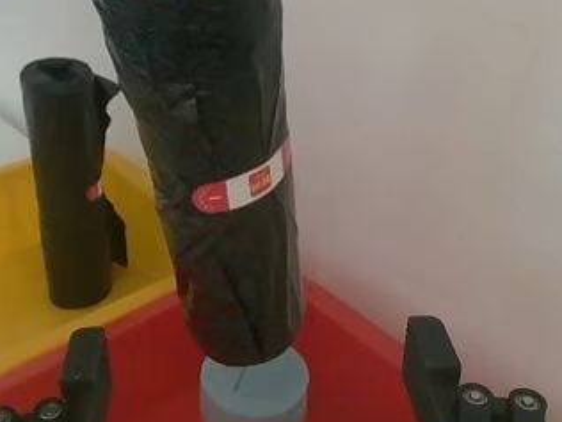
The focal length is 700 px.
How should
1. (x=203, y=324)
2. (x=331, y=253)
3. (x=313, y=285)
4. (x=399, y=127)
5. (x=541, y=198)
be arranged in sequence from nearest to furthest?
(x=203, y=324)
(x=541, y=198)
(x=399, y=127)
(x=313, y=285)
(x=331, y=253)

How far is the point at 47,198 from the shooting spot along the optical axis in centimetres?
40.6

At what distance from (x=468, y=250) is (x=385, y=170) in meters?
0.06

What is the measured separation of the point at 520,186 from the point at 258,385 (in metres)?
0.15

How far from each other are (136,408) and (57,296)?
108mm

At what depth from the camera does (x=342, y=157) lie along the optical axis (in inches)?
15.93

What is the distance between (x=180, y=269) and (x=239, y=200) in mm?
35

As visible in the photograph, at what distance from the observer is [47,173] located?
0.40m

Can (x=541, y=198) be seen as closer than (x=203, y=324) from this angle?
No

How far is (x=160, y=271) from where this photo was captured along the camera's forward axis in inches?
18.74

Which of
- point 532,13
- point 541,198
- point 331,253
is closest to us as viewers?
point 532,13

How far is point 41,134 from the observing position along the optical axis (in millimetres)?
381

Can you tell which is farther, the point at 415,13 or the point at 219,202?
the point at 415,13

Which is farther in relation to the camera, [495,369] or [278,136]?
[495,369]

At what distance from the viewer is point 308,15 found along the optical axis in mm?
387

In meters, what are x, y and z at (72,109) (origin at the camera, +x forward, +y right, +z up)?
(0.376, -0.115, 0.056)

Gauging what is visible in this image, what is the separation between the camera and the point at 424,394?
0.524 ft

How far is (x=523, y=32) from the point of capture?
0.30 m

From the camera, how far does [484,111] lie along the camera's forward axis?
0.33m

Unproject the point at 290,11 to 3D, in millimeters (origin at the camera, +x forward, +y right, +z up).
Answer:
(397, 5, 113)

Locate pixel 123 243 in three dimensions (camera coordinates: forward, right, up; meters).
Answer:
(0.472, -0.108, -0.022)

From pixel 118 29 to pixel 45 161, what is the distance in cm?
25.6
